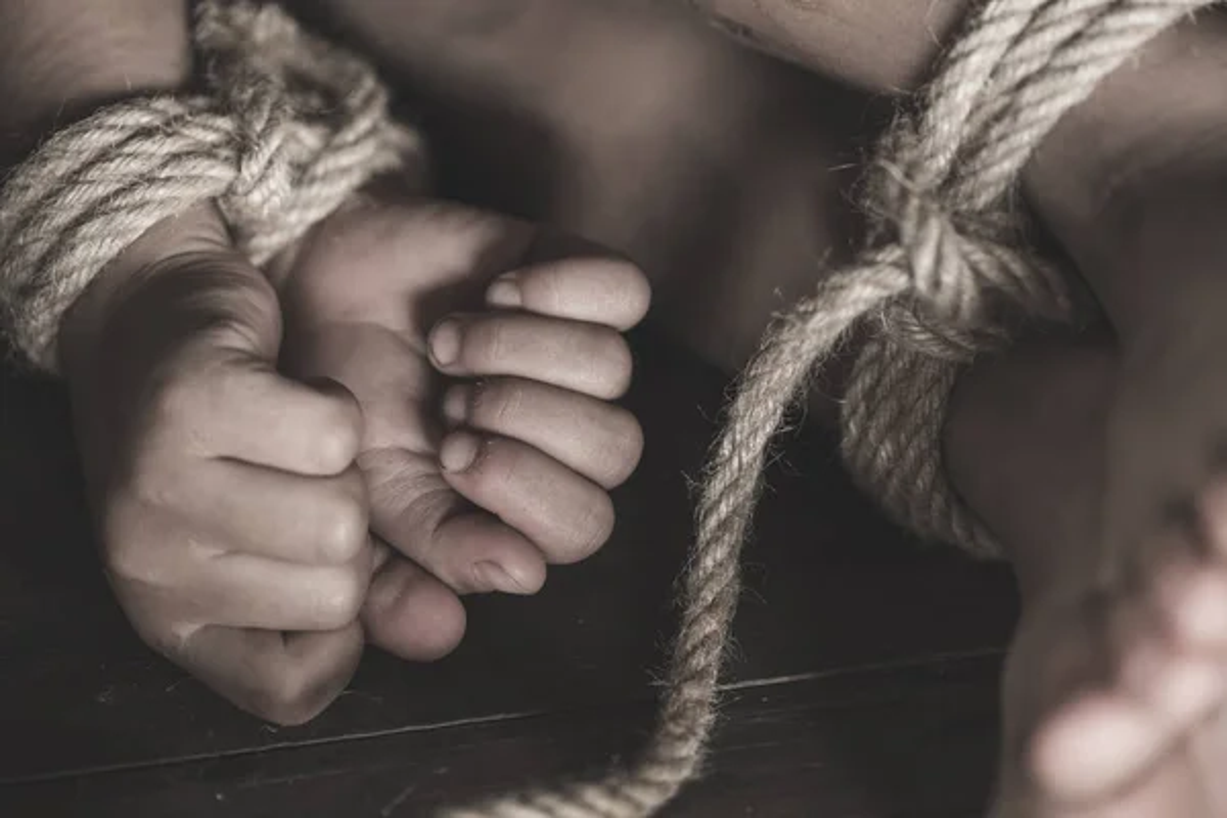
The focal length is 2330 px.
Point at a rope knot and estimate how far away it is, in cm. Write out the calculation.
Location: (958, 270)
Edges: (876, 183), (1009, 338)
Size in the image = sqrt((1009 - 876)^2 + (338 - 183)^2) = 204 px
True size: about 3.7 cm
Depth = focal length * true size / size in the image = 2330 * 3.7 / 204 = 42.3 cm
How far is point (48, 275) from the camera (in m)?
0.457
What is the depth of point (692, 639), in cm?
43.9
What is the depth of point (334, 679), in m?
0.435
